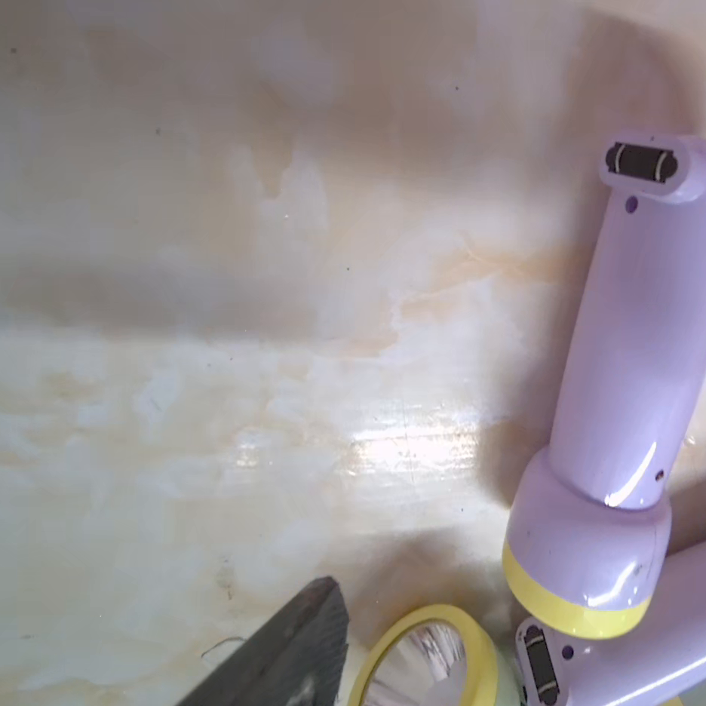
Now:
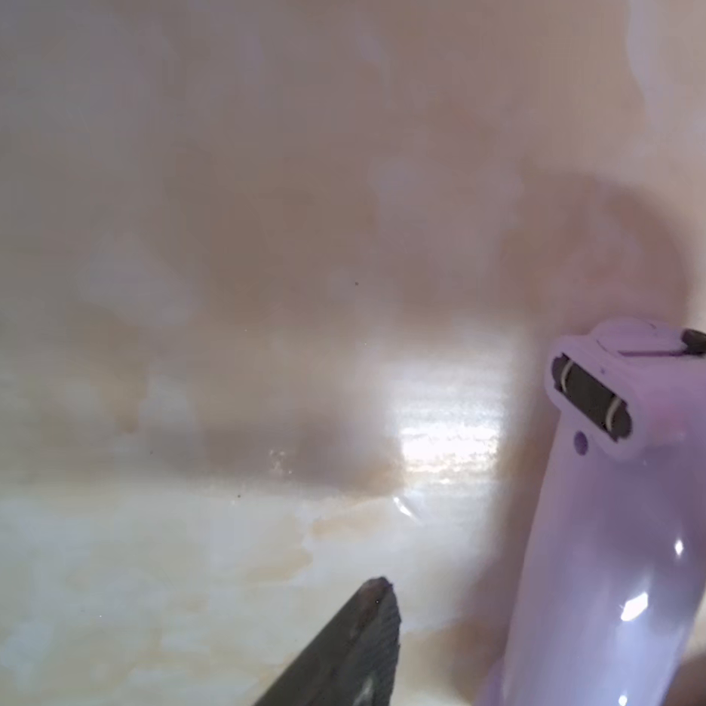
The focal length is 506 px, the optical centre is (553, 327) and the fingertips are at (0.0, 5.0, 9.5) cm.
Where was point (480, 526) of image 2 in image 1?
[531, 326]
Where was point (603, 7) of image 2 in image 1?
out of view
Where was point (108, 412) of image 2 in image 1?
[258, 177]
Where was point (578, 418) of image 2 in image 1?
[630, 184]
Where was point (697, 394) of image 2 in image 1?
out of view
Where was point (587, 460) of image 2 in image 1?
[635, 218]
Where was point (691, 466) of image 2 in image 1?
out of view
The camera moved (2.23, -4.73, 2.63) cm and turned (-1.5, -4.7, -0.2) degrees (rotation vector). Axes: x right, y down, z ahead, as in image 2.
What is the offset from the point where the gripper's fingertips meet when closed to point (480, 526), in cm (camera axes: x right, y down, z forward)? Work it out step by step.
Match in image 1: (531, 326)
Lens distortion: small
Without the rotation = (531, 326) rotated by (1.5, 4.7, 0.2) degrees = (573, 313)
Parallax in y = 313 - 526 = -213 px
Pixels from centre = 313 - 327 = -14 px
Depth = (focal length · move down - pixels from centre · move ahead) / parallax = (506 · (-4.73) - (-14) · 2.63) / (-213) = (-2393.38 - (-36.82)) / (-213) = -2356.56 / (-213) = 11.1 cm
Right of the camera ≈ -1.6 cm
Down from the camera ≈ 4.1 cm
Offset = (right, down, depth) - fingertips = (-1.6, 4.1, 11.1) - (0.0, 5.0, 9.5) = (-1.6, -0.9, 1.6) cm
If I closed now, would that point be between the fingertips? no
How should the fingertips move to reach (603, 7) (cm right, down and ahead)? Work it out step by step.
Match in image 1: out of view, so can't triangulate
Depth by eye ≈ 8.3 cm
Right of the camera ≈ 0.8 cm
Down from the camera ≈ -4.9 cm
Offset = (right, down, depth) - fingertips = (0.8, -4.9, 8.3) - (0.0, 5.0, 9.5) = (0.8, -9.9, -1.2) cm
If I closed now, would that point be between the fingertips? no
